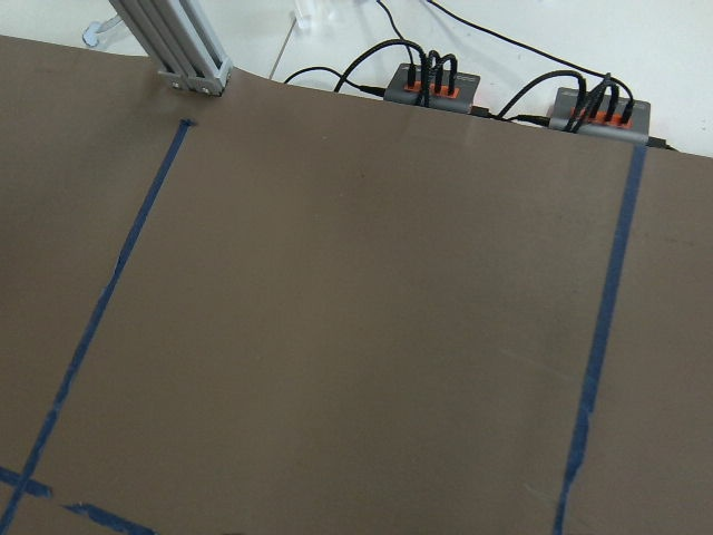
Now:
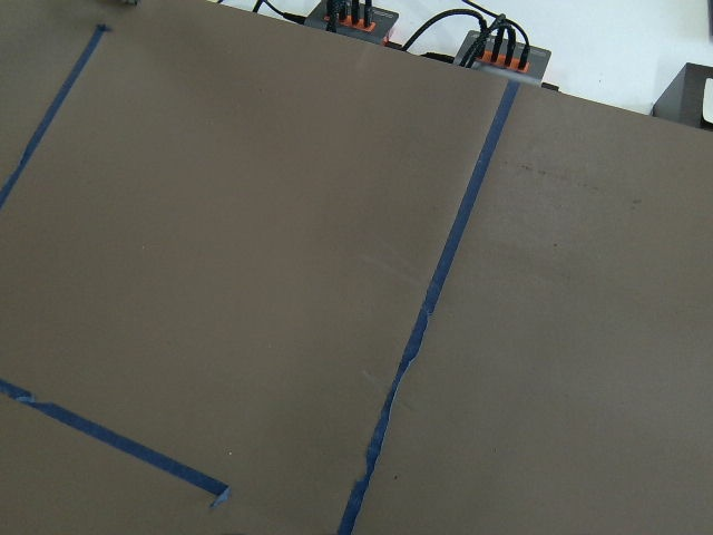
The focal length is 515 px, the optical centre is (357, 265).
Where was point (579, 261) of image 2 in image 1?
out of view
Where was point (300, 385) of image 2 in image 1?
[455, 504]
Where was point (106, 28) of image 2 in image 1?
[191, 122]
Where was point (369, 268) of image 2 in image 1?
[512, 363]
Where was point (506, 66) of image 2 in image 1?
[607, 122]
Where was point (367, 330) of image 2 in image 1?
[522, 436]
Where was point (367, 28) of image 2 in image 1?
[451, 95]
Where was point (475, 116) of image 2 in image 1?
[602, 186]
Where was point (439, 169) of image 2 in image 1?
[572, 248]
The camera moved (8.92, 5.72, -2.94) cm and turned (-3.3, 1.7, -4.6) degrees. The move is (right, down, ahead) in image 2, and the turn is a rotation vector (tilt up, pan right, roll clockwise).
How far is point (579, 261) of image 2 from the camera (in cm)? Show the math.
Match in image 1: out of view, so can't triangulate
Depth ~ 40.4 cm
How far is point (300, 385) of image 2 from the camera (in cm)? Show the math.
Match in image 1: (455, 504)
Lens distortion: small
Without the rotation = (455, 504) rotated by (3.3, -1.7, 4.6) degrees = (419, 474)
Parallax in x = 419 - 300 = 119 px
Pixels from centre = 419 - 357 = 62 px
Depth = (focal length * move right - pixels from centre * move ahead) / parallax = (515 * 8.92 - 62 * (-2.94)) / 119 = (4593.8 - (-182.28)) / 119 = 4776.08 / 119 = 40.1 cm
